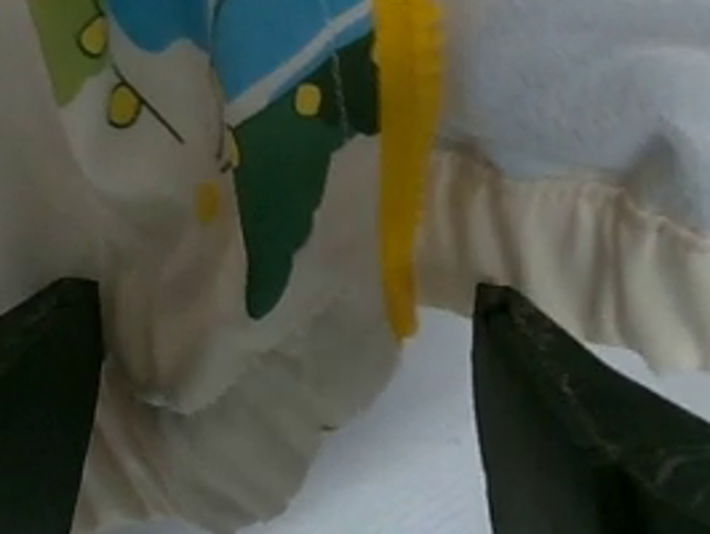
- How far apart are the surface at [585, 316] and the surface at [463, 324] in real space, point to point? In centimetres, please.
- About 5.1 centimetres, straight-line.
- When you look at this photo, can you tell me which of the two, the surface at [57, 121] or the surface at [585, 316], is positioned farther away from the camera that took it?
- Looks like the surface at [585, 316].
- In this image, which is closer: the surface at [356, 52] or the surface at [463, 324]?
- The surface at [356, 52], it seems.
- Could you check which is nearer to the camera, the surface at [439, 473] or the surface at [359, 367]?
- The nearer one is the surface at [359, 367].
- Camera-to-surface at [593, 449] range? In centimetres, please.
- About 8.8 centimetres.
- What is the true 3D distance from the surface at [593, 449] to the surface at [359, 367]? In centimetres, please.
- That's roughly 7.3 centimetres.
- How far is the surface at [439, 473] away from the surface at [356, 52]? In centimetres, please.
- Looks like 12.6 centimetres.
